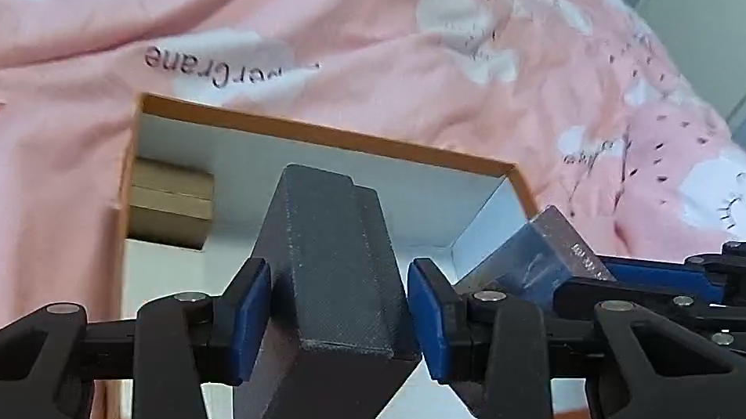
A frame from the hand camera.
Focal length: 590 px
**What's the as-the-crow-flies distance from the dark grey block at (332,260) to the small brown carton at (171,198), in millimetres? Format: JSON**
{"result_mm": 260}

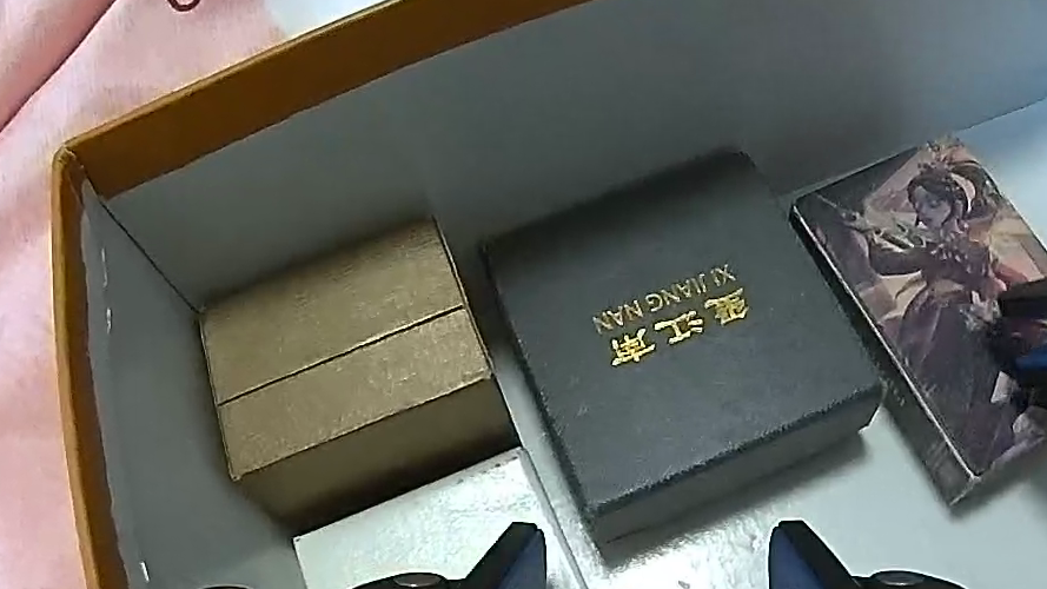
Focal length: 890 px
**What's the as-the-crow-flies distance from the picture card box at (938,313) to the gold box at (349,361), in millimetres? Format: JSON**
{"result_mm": 133}

